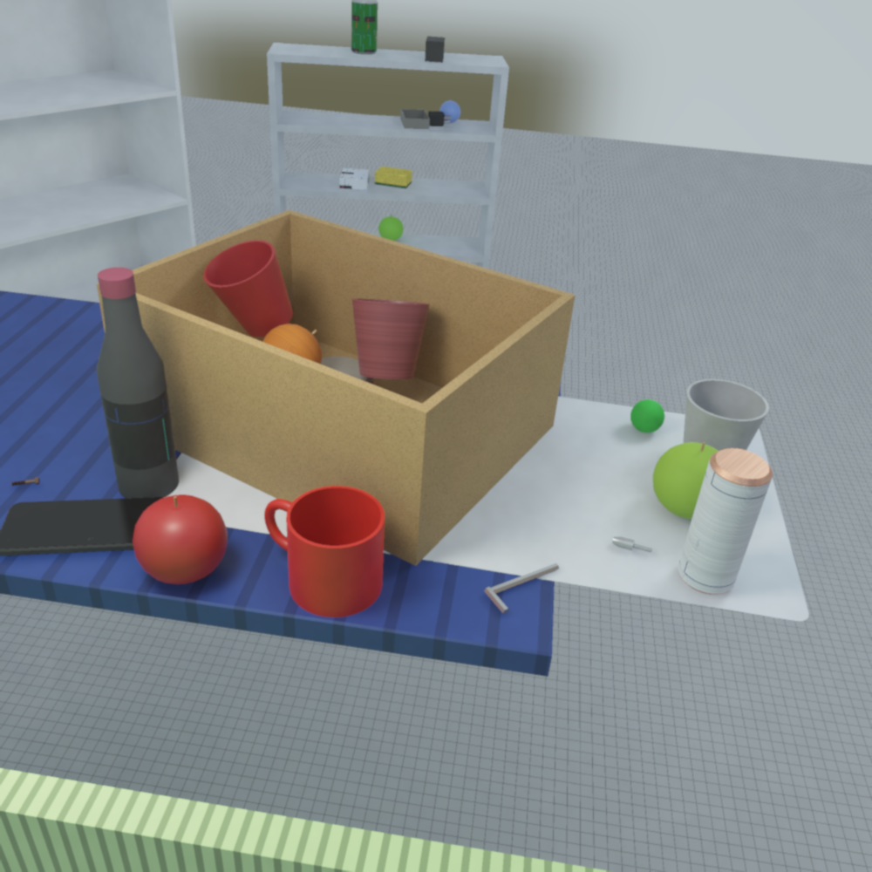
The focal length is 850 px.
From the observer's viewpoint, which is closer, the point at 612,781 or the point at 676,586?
the point at 676,586

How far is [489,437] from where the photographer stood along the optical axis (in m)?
0.842

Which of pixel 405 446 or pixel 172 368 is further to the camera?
pixel 172 368

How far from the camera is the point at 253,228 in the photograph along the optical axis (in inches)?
40.10

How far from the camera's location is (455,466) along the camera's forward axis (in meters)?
0.792

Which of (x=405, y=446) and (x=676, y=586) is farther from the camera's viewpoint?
(x=676, y=586)

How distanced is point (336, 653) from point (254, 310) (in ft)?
2.878

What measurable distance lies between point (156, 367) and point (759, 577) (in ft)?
1.978

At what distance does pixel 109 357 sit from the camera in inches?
30.07

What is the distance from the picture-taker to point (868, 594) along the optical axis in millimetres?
1859

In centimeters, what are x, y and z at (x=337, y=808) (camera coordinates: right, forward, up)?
(-15.8, 136.1, -60.0)

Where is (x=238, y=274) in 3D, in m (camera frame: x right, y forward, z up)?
(-0.232, 0.993, 0.190)

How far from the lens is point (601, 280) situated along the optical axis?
3223 mm

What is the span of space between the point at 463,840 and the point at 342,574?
0.822 m

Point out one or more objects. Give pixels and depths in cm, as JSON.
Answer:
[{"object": "cup", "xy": [388, 337], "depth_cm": 94.5}]

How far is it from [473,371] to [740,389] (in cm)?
36.4

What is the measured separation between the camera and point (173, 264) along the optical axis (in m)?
0.929

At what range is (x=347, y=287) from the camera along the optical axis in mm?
1071
